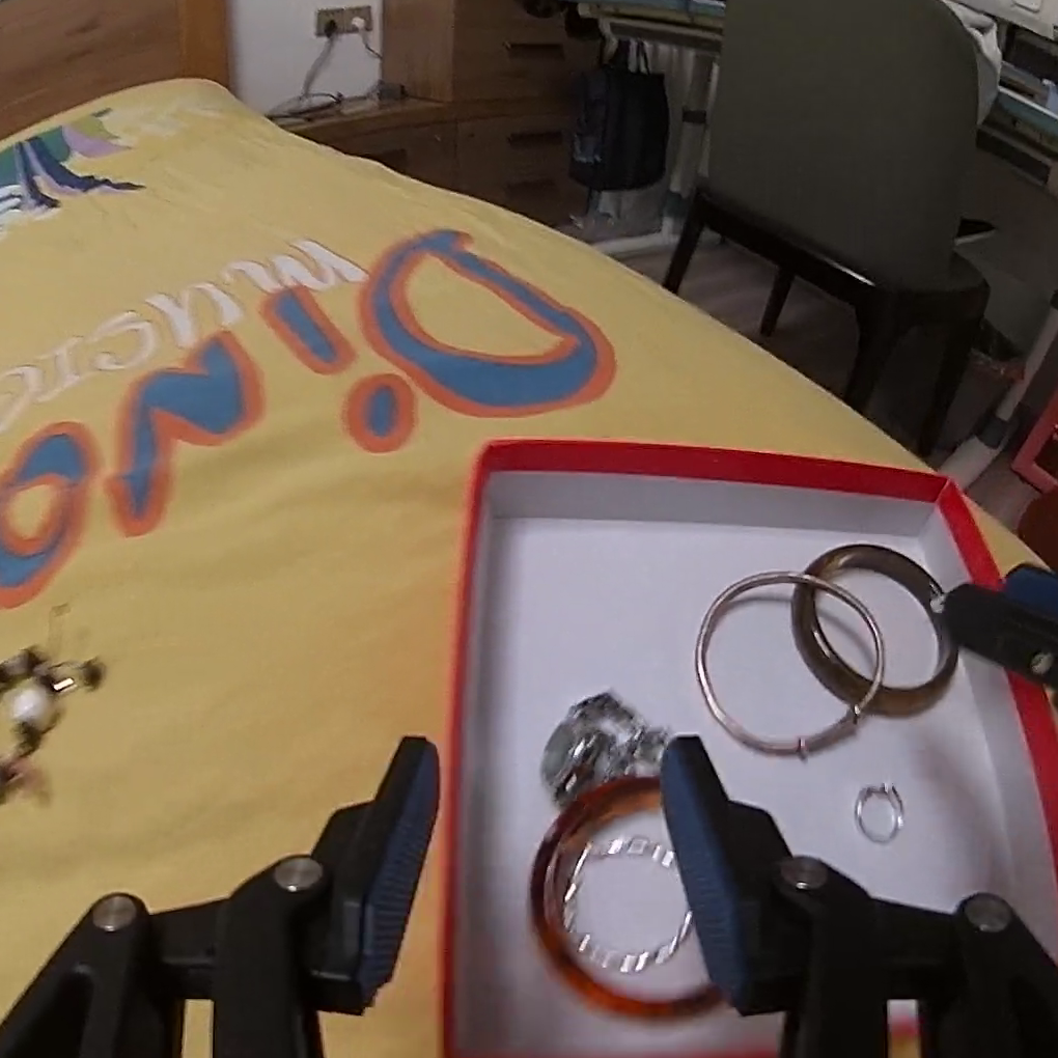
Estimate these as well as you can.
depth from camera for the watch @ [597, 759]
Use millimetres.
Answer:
189 millimetres.
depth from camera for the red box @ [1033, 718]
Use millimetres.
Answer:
176 millimetres.
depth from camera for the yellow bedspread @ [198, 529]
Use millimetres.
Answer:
234 millimetres.
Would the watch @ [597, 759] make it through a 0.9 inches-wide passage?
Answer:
No.
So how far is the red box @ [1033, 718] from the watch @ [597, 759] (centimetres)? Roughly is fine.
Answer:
16 centimetres.
